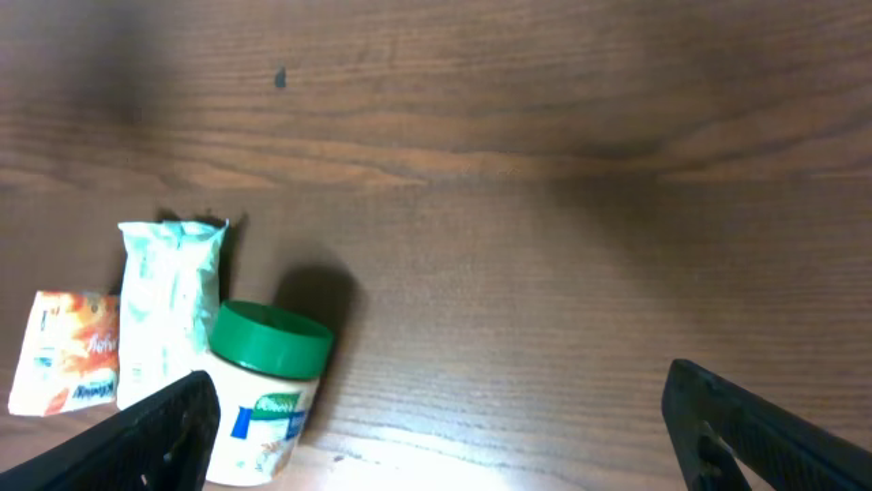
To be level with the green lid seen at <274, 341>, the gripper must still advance 0.112m.
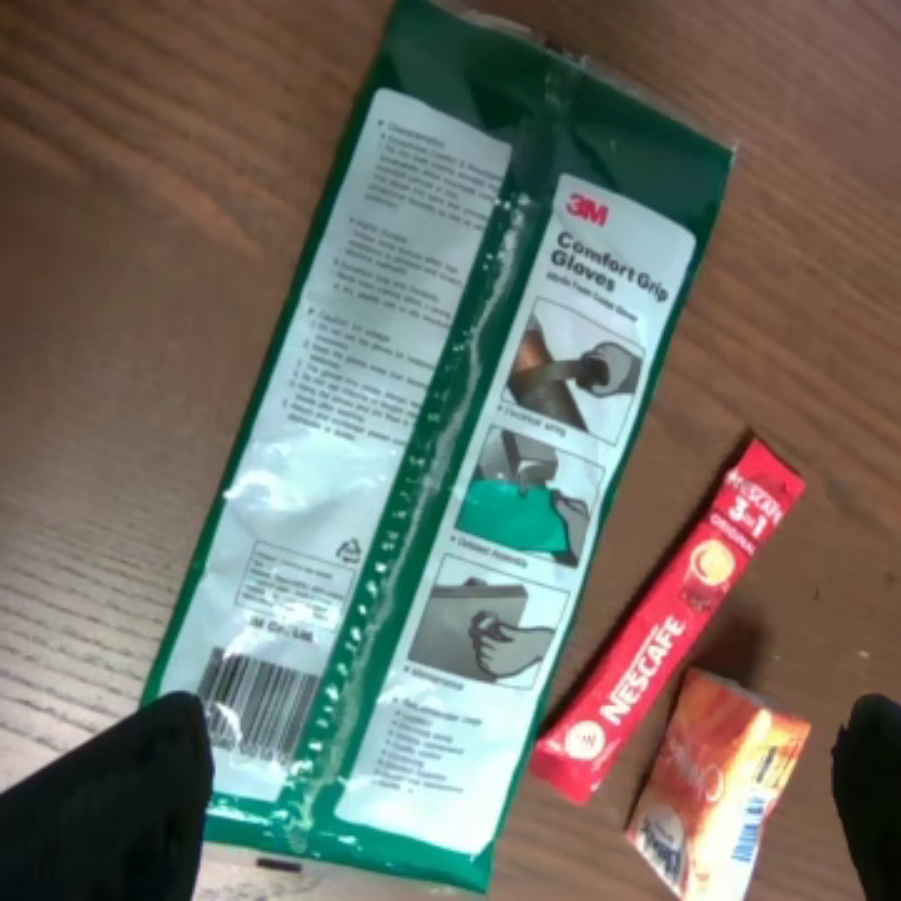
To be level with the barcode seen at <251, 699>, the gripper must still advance 0.134m.
